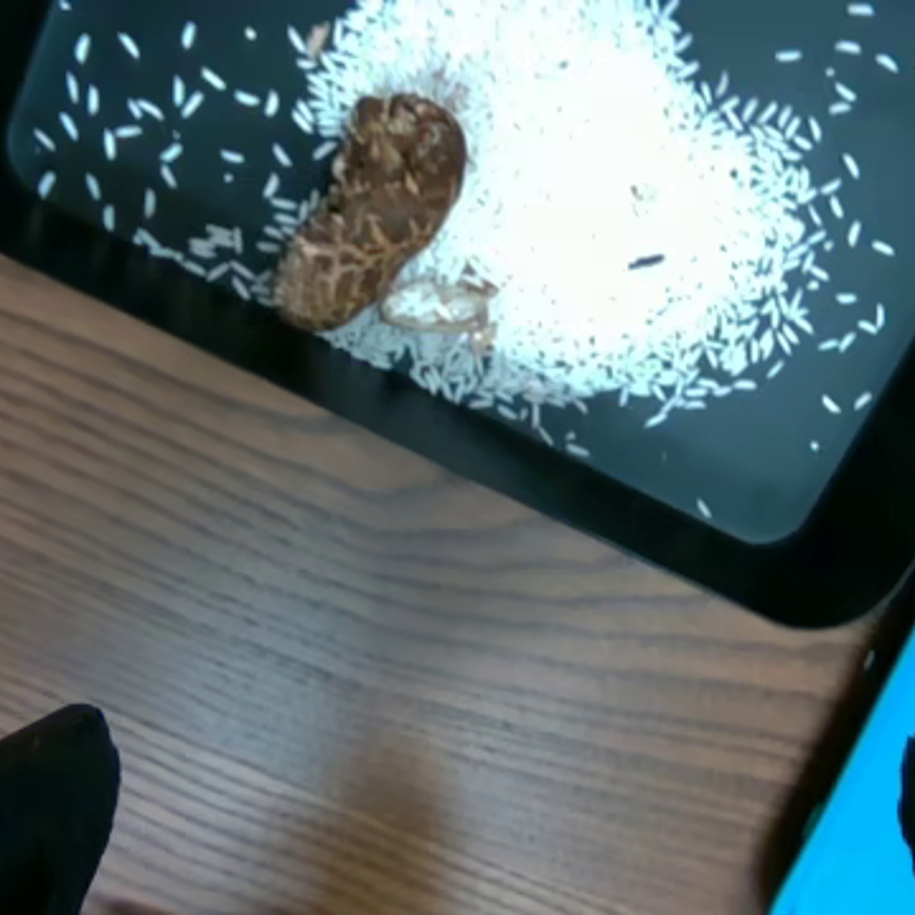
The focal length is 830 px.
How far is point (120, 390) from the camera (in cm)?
23.4
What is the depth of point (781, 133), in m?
0.223
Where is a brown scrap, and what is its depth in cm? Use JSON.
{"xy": [374, 207], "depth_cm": 19.8}
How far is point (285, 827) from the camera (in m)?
0.269
